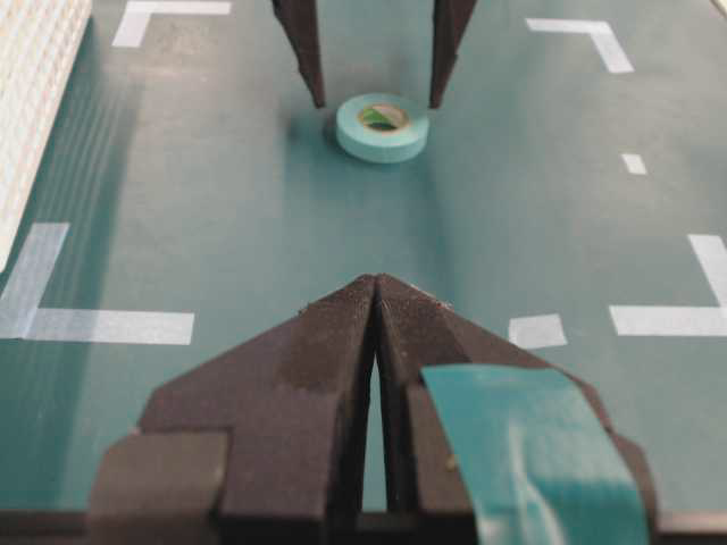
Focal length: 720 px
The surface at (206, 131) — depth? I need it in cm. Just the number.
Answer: 42.4
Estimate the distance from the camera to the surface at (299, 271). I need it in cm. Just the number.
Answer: 35.3
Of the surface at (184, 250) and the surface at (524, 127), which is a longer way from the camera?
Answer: surface at (524, 127)
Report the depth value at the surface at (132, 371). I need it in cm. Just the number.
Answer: 30.6
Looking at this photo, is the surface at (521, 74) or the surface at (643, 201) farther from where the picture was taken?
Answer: surface at (521, 74)
